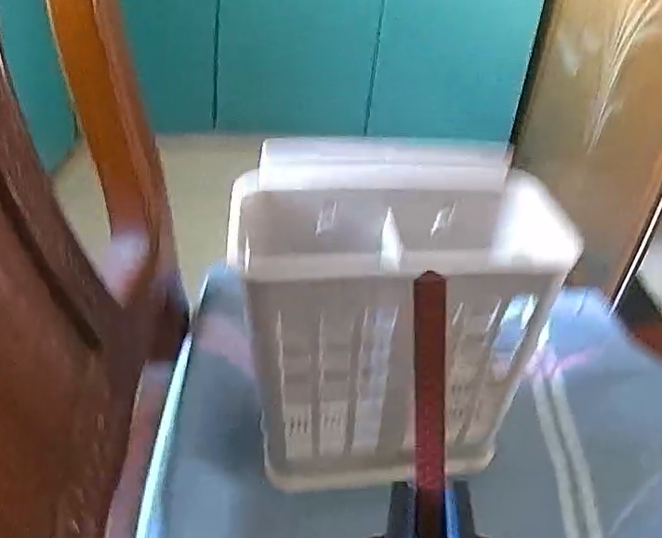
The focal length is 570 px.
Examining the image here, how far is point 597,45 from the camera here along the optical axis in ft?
3.707

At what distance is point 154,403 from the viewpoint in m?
0.366

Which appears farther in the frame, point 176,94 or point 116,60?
point 176,94

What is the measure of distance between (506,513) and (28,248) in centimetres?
28.3

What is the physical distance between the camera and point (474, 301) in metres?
0.237

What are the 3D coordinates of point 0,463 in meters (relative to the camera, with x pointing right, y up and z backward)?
(-0.117, -0.060, -0.164)

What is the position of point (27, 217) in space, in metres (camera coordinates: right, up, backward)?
(-0.120, 0.024, -0.202)

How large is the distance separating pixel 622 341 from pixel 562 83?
113.1cm

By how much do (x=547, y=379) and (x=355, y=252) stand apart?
0.179 m

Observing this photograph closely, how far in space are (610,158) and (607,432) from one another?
90.2cm

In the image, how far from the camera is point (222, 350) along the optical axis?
14.03 inches

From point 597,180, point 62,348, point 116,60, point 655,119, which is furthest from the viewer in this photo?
point 597,180

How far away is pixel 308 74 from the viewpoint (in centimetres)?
151.1

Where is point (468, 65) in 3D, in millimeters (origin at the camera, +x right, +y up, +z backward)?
(358, 577, -1492)

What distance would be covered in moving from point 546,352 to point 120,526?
30.9 cm

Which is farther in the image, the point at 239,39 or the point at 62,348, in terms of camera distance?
the point at 239,39

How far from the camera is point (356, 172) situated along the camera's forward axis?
0.279m

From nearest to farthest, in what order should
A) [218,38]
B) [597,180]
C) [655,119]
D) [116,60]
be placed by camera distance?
[116,60] → [655,119] → [597,180] → [218,38]

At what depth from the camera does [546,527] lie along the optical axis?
0.939 ft

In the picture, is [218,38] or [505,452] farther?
[218,38]

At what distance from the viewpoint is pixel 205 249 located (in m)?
1.232

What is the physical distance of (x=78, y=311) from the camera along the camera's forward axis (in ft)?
0.781

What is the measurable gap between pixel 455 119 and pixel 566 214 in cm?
48.6
